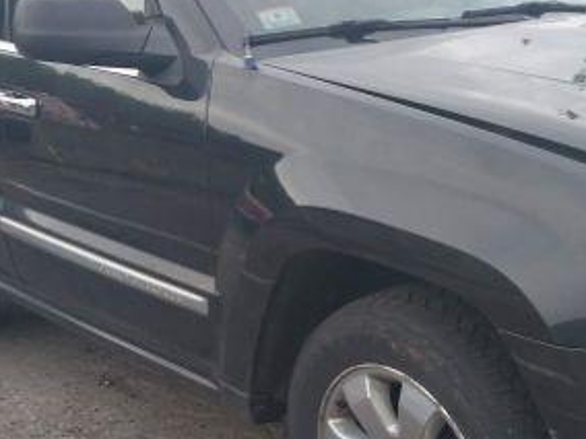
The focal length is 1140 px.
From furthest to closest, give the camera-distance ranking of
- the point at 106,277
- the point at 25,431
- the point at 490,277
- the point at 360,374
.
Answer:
the point at 25,431
the point at 106,277
the point at 360,374
the point at 490,277

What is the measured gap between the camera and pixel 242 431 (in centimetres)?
381

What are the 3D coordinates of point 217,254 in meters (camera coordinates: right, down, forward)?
(-0.18, 0.09, 2.85)

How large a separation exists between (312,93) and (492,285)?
704 mm

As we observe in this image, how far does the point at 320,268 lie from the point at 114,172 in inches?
31.5

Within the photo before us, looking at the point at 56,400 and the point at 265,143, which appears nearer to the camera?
the point at 265,143

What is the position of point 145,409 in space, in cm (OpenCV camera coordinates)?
(-51, 67, 406)

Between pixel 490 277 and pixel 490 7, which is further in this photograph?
pixel 490 7

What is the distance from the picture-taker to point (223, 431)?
382 cm

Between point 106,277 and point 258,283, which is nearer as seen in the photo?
point 258,283

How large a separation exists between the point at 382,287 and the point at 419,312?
0.86ft

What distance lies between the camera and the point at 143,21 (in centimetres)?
301

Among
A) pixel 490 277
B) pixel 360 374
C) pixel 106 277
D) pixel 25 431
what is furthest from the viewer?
pixel 25 431

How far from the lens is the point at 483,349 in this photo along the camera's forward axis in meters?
2.26

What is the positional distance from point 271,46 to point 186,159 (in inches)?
14.0

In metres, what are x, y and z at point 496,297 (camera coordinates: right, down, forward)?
(0.38, 0.15, 2.12)

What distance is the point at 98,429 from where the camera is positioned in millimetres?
3919

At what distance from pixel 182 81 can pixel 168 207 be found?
1.10ft

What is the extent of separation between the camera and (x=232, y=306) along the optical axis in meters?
2.83

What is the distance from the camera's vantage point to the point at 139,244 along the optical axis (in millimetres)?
3168

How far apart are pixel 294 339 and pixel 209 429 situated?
3.80ft

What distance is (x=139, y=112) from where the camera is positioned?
3037mm

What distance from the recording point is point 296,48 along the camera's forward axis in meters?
2.89
